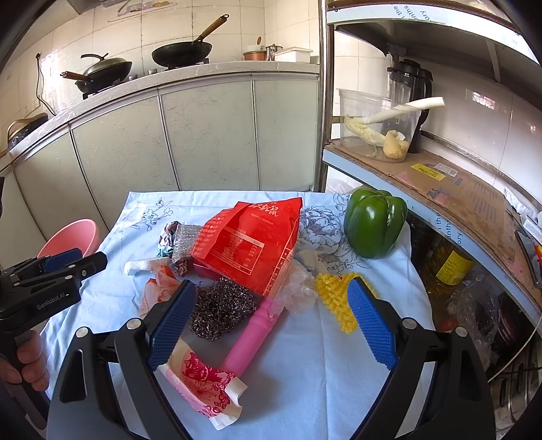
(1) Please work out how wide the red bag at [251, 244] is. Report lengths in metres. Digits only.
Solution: 0.08
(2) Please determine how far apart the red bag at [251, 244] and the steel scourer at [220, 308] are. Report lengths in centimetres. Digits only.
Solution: 7
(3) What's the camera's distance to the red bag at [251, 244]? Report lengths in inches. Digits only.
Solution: 7
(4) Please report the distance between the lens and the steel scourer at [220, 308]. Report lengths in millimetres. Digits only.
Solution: 184
